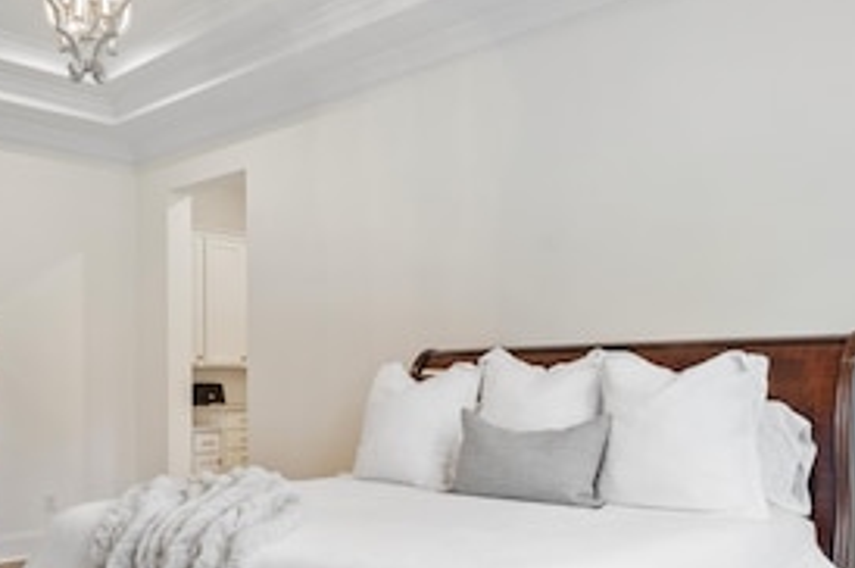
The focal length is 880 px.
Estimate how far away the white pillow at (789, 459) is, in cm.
272.5
